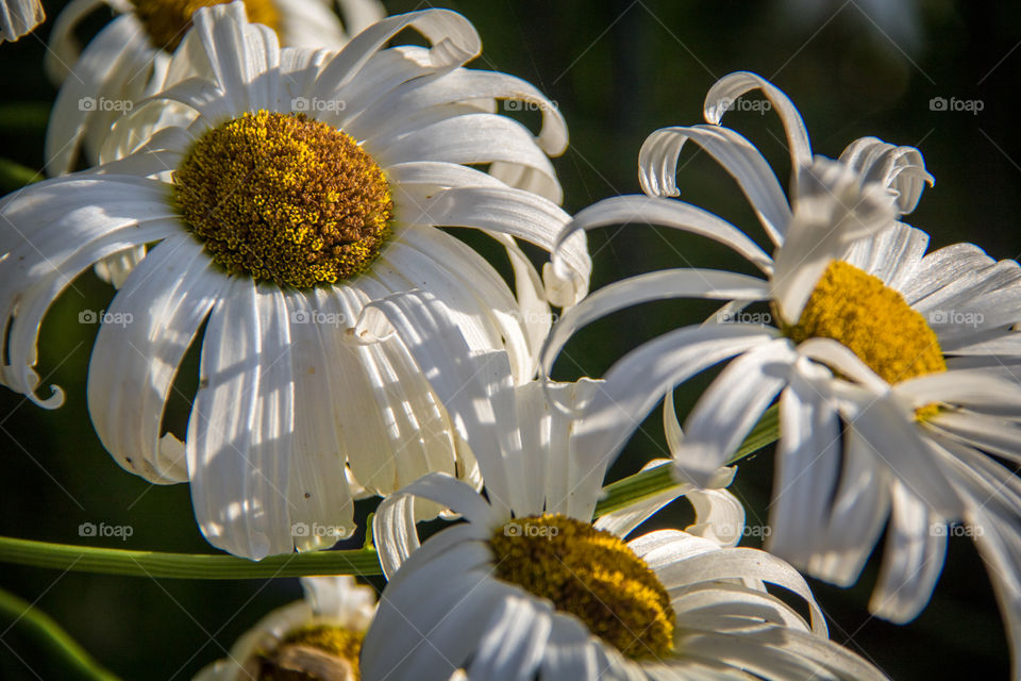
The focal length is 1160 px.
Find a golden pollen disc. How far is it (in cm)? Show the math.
Position in the image: (284, 200)
Edge pixels: (176, 170), (390, 230)
Span in pixels = √((390 - 176)² + (230 - 170)²) = 222 px
Real span ≈ 2.6 cm
Depth = focal length · real span / span in pixels = 1160 · 2.6 / 222 = 13.6 cm
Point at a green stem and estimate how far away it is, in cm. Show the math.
Position in the image: (666, 472)
Edge pixels: (596, 507), (779, 426)
Span in pixels = √((779 - 596)² + (507 - 426)²) = 200 px
Real span ≈ 2.2 cm
Depth = focal length · real span / span in pixels = 1160 · 2.2 / 200 = 12.8 cm
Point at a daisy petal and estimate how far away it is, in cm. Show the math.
Position in the image: (316, 432)
Edge pixels: (305, 294), (322, 547)
Span in pixels = √((322 - 305)² + (547 - 294)²) = 254 px
Real span ≈ 2.8 cm
Depth = focal length · real span / span in pixels = 1160 · 2.8 / 254 = 12.8 cm
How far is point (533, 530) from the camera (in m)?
0.12
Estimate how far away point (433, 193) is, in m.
0.14
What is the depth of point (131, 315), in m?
0.12
